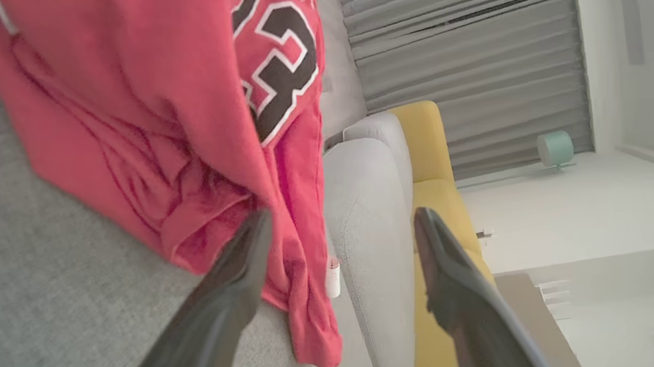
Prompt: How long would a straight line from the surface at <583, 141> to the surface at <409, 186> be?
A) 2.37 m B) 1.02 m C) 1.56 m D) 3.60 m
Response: A

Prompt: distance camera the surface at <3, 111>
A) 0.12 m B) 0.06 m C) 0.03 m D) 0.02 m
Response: A

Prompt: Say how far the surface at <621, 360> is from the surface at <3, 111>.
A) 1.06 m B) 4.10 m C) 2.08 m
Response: C

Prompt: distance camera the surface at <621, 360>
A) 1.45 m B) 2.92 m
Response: A

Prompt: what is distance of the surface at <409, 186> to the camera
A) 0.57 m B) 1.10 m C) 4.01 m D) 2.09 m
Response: D

